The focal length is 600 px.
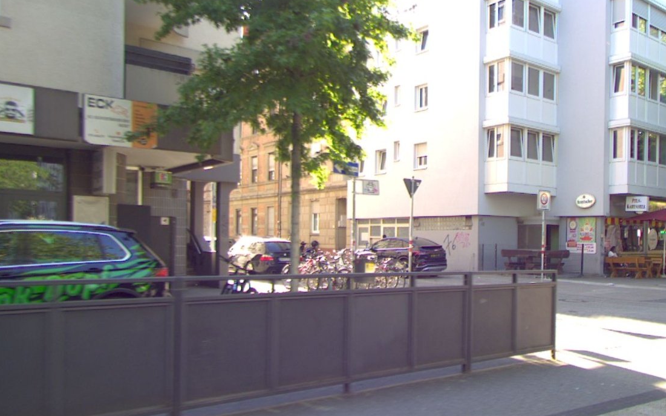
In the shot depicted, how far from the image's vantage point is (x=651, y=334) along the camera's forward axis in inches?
355

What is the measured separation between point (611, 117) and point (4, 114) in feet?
73.3

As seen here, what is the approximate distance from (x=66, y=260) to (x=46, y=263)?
22cm

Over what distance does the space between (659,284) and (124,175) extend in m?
17.0

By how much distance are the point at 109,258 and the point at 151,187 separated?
8.56 metres

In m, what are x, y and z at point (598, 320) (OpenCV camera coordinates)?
(4.89, 1.99, 10.56)

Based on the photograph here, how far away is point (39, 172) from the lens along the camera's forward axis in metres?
13.9

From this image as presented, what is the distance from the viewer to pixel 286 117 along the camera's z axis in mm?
11764

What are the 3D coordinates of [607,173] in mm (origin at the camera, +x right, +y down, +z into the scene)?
(11547, -1425, 24418)

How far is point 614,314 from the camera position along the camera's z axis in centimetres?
1162

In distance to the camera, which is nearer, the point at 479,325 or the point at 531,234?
the point at 479,325

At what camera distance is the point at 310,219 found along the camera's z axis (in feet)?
121

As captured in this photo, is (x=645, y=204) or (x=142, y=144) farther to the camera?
(x=645, y=204)

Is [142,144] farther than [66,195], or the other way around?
[66,195]

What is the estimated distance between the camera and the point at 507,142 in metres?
24.5

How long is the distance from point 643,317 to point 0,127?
38.3ft

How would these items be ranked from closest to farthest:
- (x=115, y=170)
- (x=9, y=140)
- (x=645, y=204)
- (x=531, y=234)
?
(x=9, y=140)
(x=115, y=170)
(x=645, y=204)
(x=531, y=234)

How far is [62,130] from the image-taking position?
10.5 meters

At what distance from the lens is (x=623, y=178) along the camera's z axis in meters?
24.2

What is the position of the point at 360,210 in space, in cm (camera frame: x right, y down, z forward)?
(153, 13, 3203)

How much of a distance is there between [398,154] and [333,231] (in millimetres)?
6740

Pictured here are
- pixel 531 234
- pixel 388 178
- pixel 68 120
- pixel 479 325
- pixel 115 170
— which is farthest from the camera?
pixel 388 178

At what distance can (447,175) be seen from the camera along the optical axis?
2678 centimetres
